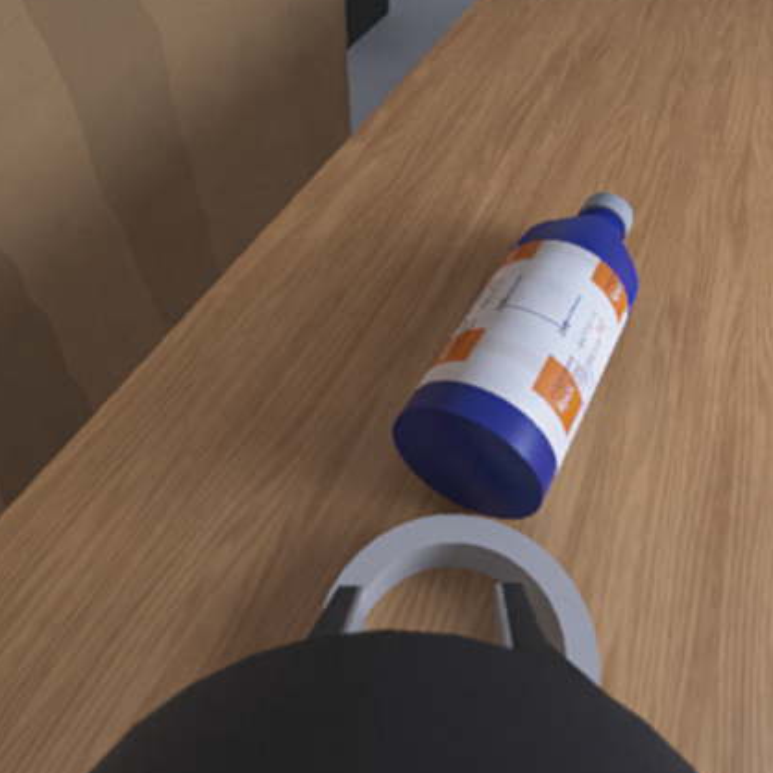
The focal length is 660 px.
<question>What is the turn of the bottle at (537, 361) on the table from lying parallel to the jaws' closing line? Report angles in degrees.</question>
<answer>62</answer>
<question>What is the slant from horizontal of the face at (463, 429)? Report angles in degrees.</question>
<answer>90</answer>
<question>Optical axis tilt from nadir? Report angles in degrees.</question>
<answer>36</answer>
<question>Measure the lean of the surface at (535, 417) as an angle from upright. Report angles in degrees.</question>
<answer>55</answer>
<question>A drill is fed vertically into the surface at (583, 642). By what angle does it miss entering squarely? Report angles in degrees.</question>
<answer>0</answer>
